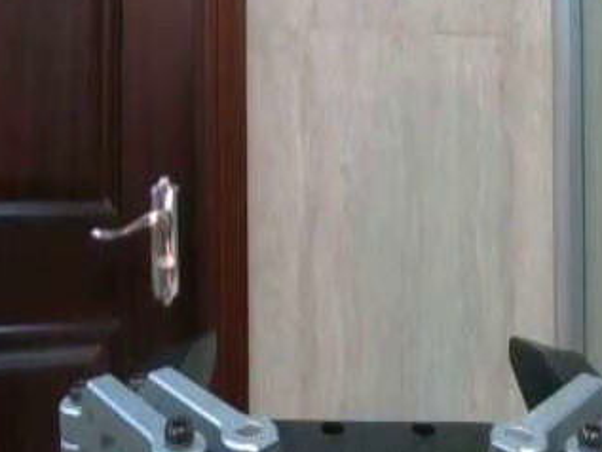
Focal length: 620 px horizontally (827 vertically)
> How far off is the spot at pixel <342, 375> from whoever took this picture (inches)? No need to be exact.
37 in
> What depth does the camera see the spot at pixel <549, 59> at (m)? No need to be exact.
0.97 m
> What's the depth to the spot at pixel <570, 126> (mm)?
950 mm
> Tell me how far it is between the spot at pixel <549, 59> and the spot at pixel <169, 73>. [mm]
611 mm
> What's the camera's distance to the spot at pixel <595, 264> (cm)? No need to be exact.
93 cm
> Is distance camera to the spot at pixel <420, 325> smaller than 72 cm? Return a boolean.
false
